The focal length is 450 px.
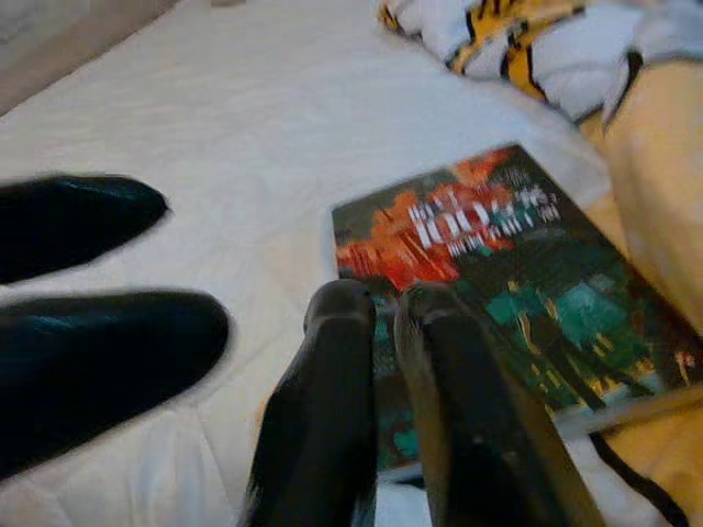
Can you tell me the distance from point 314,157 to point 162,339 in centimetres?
34.7

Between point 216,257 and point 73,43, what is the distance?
970 mm

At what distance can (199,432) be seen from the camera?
0.26m

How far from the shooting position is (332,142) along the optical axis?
420mm

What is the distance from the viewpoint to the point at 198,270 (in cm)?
34.5

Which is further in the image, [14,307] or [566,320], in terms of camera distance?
[566,320]

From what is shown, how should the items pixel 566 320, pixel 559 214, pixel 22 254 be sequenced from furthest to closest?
pixel 559 214, pixel 566 320, pixel 22 254

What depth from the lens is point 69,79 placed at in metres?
0.95

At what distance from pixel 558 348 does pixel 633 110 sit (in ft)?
0.38

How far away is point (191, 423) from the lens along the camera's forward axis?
0.26 meters

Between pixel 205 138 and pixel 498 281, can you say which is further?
pixel 205 138

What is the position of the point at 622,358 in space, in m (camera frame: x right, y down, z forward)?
(0.107, 0.038, 0.176)

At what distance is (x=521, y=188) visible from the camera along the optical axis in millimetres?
268

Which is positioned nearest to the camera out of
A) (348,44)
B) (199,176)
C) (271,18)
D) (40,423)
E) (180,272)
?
(40,423)

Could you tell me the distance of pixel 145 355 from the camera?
7.8cm

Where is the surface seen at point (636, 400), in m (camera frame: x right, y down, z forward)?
(0.106, 0.052, 0.165)

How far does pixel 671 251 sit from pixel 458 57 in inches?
13.55

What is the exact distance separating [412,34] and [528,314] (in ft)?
1.44

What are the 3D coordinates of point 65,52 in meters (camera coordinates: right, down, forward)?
(-0.639, -0.467, 0.986)

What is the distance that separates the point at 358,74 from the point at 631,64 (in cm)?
34.0

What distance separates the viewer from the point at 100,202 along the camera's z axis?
130 millimetres

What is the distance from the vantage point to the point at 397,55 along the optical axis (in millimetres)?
513

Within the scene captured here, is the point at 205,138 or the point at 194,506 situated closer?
the point at 194,506
